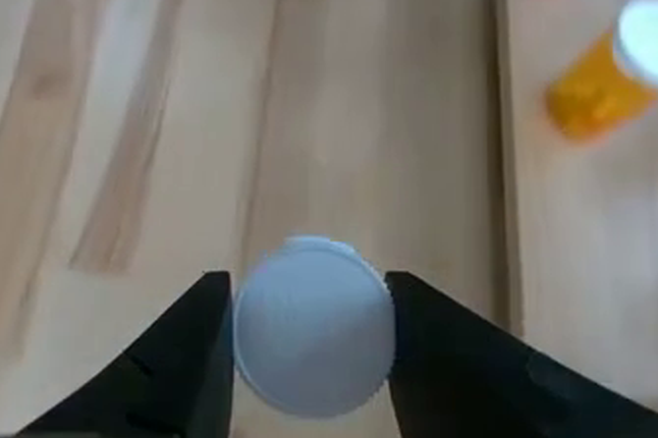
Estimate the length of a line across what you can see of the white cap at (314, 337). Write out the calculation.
Physical span: about 2.7 cm
Opposite edges: (314, 238), (314, 417)
Span in the image = 417 - 238 = 179 px
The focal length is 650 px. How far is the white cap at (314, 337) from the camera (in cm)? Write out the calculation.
Distance = focal length * physical span / span in the image = 650 * 2.7 / 179 = 9.8 cm
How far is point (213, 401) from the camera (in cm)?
7.9
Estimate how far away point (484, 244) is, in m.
0.360
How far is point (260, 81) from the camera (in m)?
0.375
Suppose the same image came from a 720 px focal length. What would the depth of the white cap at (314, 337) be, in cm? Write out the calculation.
Distance = focal length * physical span / span in the image = 720 * 2.7 / 179 = 10.9 cm
